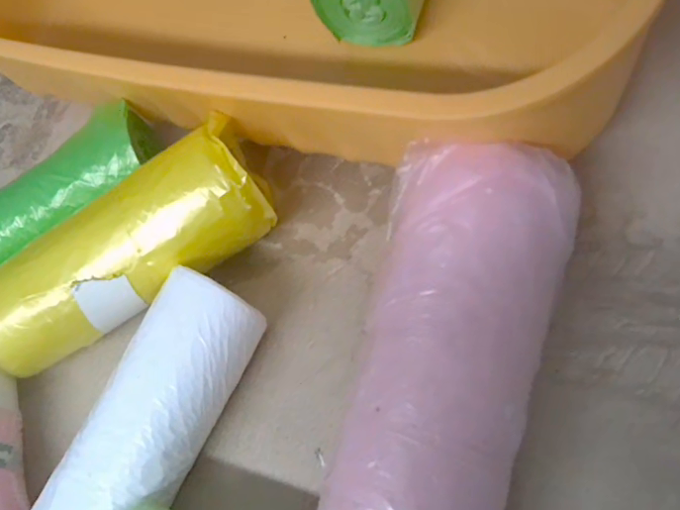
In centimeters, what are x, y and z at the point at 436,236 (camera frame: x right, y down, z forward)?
(2.8, -0.5, 21.5)

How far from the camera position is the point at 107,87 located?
0.908ft

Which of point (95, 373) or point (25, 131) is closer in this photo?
point (95, 373)

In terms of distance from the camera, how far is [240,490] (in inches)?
9.83

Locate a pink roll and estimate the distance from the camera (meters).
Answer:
(440, 375), 0.201 meters

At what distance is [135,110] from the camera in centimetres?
30.5

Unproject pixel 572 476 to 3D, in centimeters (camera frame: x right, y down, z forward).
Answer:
(7.1, 6.6, 22.2)

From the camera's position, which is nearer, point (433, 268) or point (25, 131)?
point (433, 268)

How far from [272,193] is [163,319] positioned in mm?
82

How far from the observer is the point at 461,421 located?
199 millimetres

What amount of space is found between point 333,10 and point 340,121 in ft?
0.27

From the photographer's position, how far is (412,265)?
215 millimetres

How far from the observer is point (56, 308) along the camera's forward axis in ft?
0.87

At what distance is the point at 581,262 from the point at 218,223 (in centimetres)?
13.2

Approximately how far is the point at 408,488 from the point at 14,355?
18.2 cm

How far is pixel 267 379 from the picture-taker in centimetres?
26.4

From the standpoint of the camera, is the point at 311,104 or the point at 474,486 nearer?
the point at 474,486

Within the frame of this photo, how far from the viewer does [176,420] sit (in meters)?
0.23
